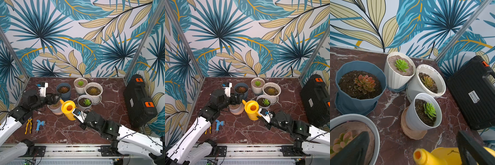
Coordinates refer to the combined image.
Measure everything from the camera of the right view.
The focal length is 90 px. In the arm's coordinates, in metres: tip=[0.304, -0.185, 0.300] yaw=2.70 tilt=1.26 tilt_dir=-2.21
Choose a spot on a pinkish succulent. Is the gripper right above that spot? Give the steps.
Pinkish succulent: pixel (340, 141)
Where the gripper would land: (372, 154)
Gap right in the image ≈ -0.068 m
Gap up in the image ≈ 0.015 m
Image right, in the arm's axes = (cos(yaw), sin(yaw)) = (cos(2.70), sin(2.70)) = (-0.904, 0.427)
Image up, in the arm's axes = (-sin(yaw), cos(yaw)) = (-0.427, -0.904)
Move = gap right × image right + gap up × image up = -0.068 × (-0.904, 0.427) + 0.015 × (-0.427, -0.904) = (0.055, -0.043) m
New position = tip + move = (0.304, -0.185) + (0.055, -0.043) = (0.359, -0.228) m
Length of the move = √(0.055² + (-0.043)²) = 0.070 m
Lined up (within 0.02 m)? 0.070 ≥ 0.02, so no
